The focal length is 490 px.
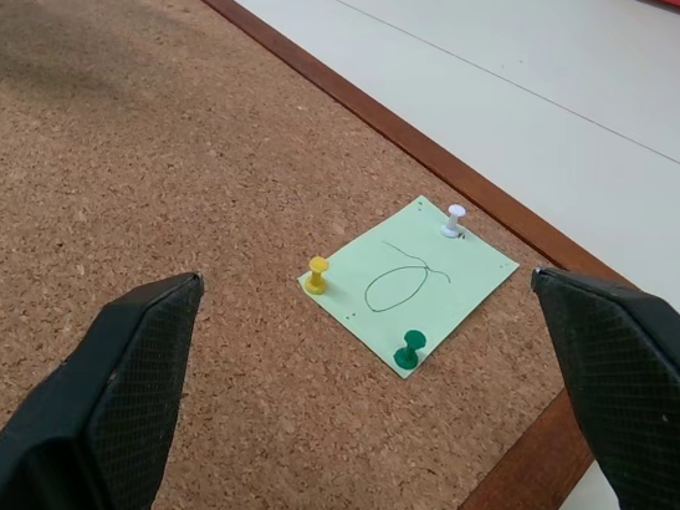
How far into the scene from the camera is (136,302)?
78 millimetres

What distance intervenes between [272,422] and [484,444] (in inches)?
2.41

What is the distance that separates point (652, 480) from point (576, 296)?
3.0 centimetres

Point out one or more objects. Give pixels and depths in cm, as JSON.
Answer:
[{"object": "green note", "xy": [409, 284], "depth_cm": 17.9}]

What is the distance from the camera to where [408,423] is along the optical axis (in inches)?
5.65

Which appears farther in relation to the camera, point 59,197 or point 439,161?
point 439,161

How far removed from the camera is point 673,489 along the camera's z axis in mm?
66

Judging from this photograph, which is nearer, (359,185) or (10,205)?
(10,205)

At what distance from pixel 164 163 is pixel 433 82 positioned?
17.4 cm

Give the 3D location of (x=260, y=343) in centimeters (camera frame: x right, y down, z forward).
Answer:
(-2.5, 2.8, 15.2)

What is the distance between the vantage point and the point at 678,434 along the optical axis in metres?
0.065

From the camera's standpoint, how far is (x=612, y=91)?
33.3cm

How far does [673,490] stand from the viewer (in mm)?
66

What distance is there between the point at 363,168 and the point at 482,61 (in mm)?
166

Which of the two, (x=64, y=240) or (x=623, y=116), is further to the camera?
(x=623, y=116)

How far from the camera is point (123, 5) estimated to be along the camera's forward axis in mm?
286

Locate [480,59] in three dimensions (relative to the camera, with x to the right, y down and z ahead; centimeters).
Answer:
(9.5, -13.3, 33.0)

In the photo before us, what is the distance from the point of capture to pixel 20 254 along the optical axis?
0.515 ft
